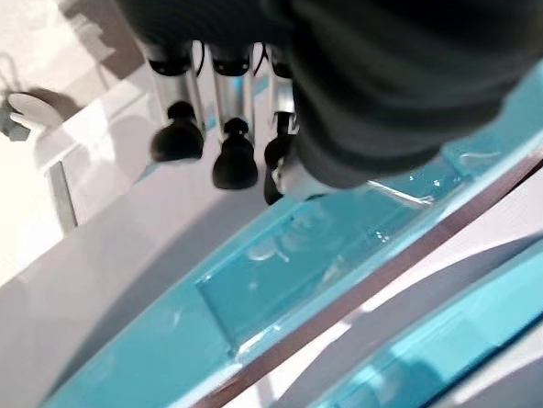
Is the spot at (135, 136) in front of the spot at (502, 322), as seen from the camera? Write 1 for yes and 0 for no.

0

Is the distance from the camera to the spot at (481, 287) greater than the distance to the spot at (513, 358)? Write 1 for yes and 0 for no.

1

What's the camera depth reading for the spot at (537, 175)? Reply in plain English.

Roughly 191 millimetres.

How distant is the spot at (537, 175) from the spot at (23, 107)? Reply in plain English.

It comes to 646 millimetres.

